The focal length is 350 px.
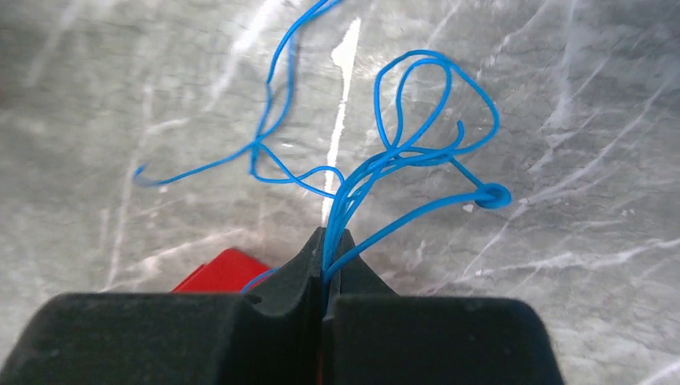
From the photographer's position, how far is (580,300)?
166 millimetres

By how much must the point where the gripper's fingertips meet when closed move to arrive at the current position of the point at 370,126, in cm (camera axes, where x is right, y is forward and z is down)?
(1.7, 1.5, -4.9)

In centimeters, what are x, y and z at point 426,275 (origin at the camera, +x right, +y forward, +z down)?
(4.2, 18.3, 4.4)

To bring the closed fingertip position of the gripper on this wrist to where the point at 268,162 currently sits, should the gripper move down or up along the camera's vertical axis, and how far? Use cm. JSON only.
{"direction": "up", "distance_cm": 3.4}

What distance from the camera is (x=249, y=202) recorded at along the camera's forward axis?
19.6 cm

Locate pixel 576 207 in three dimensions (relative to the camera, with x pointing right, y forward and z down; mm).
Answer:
(102, 153, 7)

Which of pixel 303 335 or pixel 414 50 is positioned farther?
pixel 414 50

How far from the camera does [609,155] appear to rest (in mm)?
143

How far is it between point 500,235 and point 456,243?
0.068 feet

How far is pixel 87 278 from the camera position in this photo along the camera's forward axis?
0.256 metres

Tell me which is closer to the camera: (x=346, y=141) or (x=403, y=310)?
(x=403, y=310)

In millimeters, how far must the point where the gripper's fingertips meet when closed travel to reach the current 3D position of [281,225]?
55

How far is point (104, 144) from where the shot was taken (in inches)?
8.20

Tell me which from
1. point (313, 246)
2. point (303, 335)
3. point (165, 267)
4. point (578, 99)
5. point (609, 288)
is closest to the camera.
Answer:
point (303, 335)

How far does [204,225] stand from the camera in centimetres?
21.0

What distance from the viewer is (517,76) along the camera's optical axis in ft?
0.464

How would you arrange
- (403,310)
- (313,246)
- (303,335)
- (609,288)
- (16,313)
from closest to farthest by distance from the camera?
(403,310), (303,335), (313,246), (609,288), (16,313)

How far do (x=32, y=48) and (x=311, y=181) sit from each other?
0.180 meters

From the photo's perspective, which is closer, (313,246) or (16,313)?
(313,246)

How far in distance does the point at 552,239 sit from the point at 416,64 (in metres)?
0.101

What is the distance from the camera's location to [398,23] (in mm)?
146

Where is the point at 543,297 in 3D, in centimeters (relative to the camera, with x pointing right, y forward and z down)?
(9.7, 17.0, 5.2)

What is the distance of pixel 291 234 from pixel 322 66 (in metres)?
0.091

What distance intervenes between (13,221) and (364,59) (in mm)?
285

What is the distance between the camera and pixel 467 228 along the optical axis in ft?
0.553

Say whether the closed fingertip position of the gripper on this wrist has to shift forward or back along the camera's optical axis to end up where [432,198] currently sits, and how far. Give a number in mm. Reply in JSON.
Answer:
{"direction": "forward", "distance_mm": 19}

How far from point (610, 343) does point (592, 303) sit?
2.5 cm
